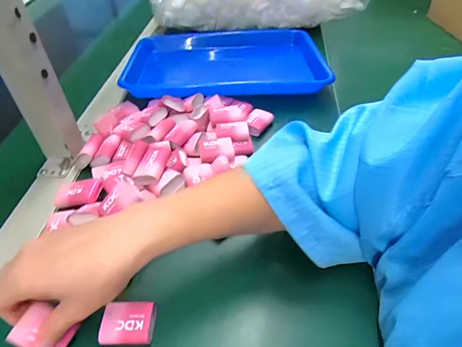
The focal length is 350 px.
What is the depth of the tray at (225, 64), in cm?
63.3
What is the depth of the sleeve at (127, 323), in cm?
30.1
